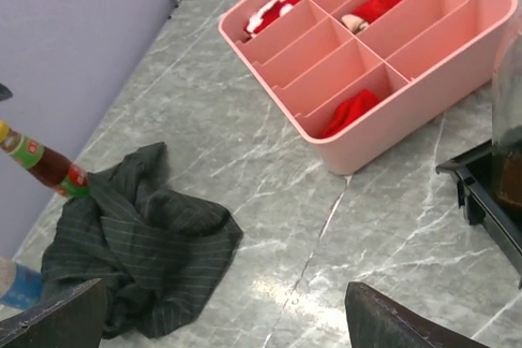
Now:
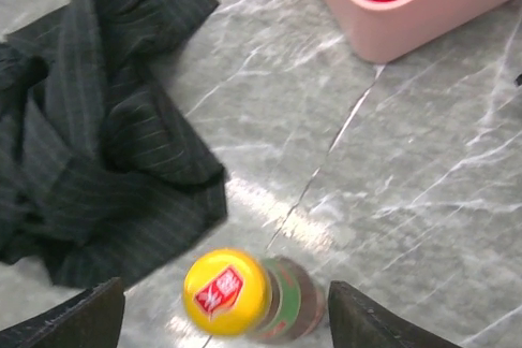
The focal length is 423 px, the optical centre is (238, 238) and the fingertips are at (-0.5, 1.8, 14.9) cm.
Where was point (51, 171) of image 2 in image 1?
[126, 240]
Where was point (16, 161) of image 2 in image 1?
[105, 247]
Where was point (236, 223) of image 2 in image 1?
[257, 299]
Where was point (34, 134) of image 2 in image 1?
[110, 229]
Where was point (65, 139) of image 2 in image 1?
[127, 220]
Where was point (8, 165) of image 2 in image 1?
[101, 251]
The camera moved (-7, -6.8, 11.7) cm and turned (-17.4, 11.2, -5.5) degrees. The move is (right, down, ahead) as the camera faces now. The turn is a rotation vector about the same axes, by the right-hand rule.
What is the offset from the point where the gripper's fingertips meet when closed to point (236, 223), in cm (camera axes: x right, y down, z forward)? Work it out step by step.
In image 1: (257, 299)
Lens distortion: small
Corrected for the turn = (257, 299) rotated by (17.4, -11.2, 5.5) degrees = (173, 167)
Shift in x = 173 − 236 = -63 px
Pixels from centre = 173 − 238 = -65 px
Depth = (focal length × move right − pixels from centre × move ahead) / shift = (423 × (-7) − (-65) × 11.7) / (-63) = (-2961 − (-760.5)) / (-63) = -2200.5 / (-63) = 34.9 cm
Right of the camera = (x − centre x) × depth / focal length = (236 − 238) × 34.9 / 423 = -0.2 cm
Down from the camera = (y − centre y) × depth / focal length = (223 − 238) × 34.9 / 423 = -1.2 cm
From the fingertips = (right, down, depth) − fingertips = (-0.2, -1.2, 34.9) − (-0.5, 1.8, 14.9) = (0.3, -3.0, 20.0) cm
Would closing now pinch that exact spot? no
